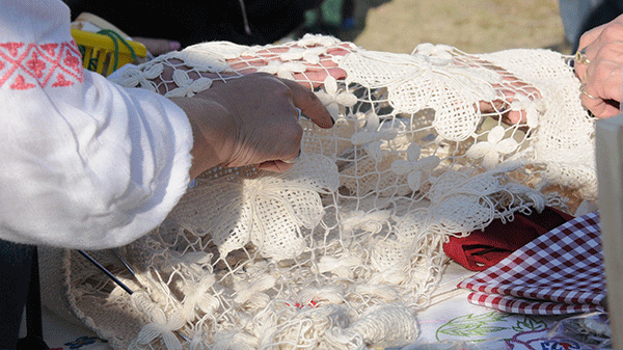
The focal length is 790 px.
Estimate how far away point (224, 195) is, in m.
1.01
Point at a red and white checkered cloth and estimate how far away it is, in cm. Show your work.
Location: (547, 273)
Edge pixels: (469, 301), (601, 253)
Apparent size = √((601 − 469)² + (301 − 253)²) = 140 px
True size ≈ 16.6 cm
Depth = focal length × true size ÷ apparent size = 790 × 16.6 ÷ 140 = 93.7 cm
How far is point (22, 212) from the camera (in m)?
0.70
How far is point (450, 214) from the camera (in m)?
1.00
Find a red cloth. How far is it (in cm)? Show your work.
Location: (502, 239)
Edge pixels: (451, 258), (568, 214)
Apparent size = √((568 − 451)² + (258 − 214)²) = 125 px
True size ≈ 15.9 cm
Depth = focal length × true size ÷ apparent size = 790 × 15.9 ÷ 125 = 100.5 cm
